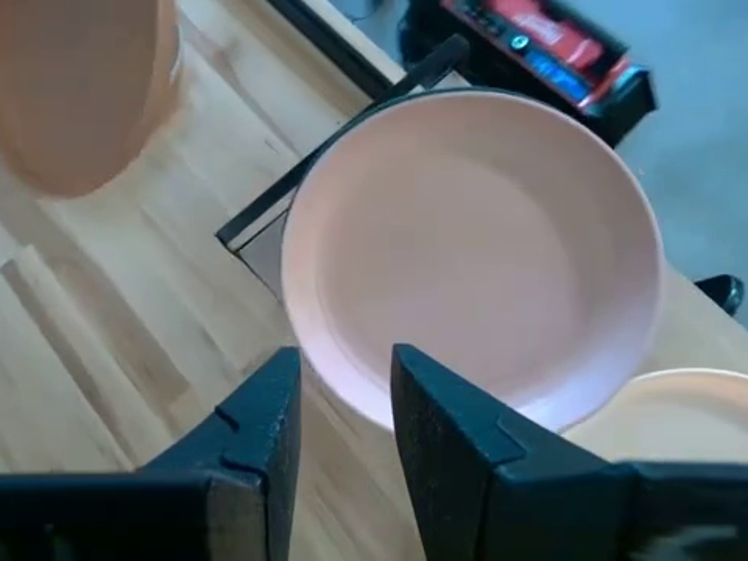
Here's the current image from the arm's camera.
Would moving the gripper 100 millimetres in its pointing direction leave it still before the pale pink plate at <471, 240>?
Yes

Is the pale pink plate at <471, 240> sitting left or right of the fingertips?
Right

